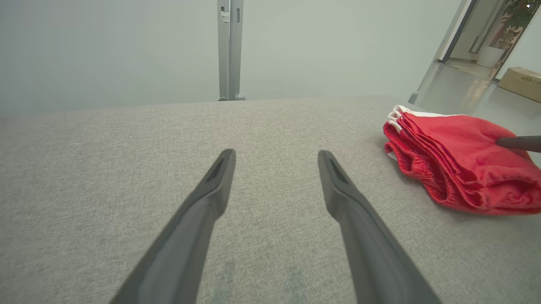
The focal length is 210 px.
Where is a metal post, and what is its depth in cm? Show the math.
Location: (233, 51)
Opposite edges: (218, 50), (241, 50)
Apparent size = 241 - 218 = 23 px
Actual size ≈ 7.0 cm
Depth = focal length · actual size / apparent size = 210 · 7.0 / 23 = 63.9 cm
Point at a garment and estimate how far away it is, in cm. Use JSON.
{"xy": [460, 162], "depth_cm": 22.3}
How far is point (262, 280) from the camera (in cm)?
14.3
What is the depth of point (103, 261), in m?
0.137
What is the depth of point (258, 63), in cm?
69.7
